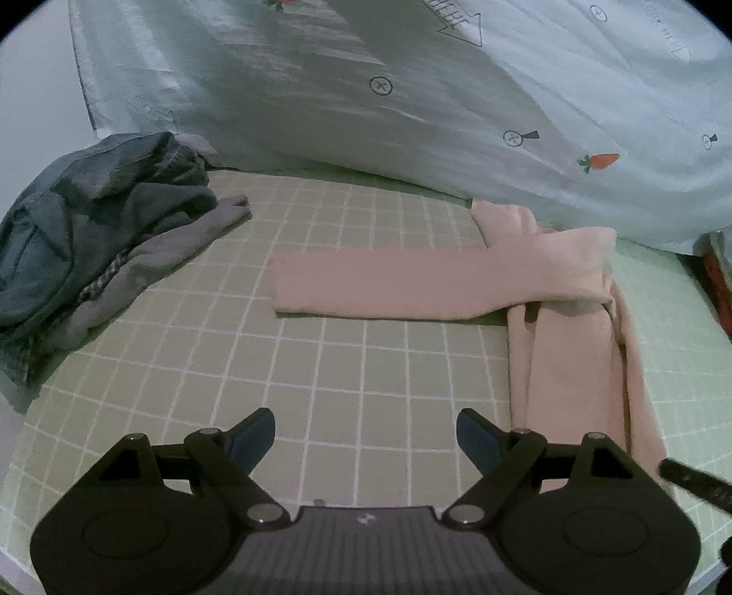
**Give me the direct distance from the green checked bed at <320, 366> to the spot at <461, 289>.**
About 18.1 cm.

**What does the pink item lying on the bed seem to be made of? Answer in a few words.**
Soft fabric

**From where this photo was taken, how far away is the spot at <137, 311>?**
About 29.7 cm.

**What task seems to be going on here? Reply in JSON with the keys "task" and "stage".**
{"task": "handling or folding a garment on a bed", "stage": "the garment is not neatly folded and the gripper is not holding it"}

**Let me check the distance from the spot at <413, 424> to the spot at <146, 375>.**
Roughly 23.3 cm in a straight line.

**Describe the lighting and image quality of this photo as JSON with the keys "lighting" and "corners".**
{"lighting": "soft and fairly even", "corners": "darkened at the top"}

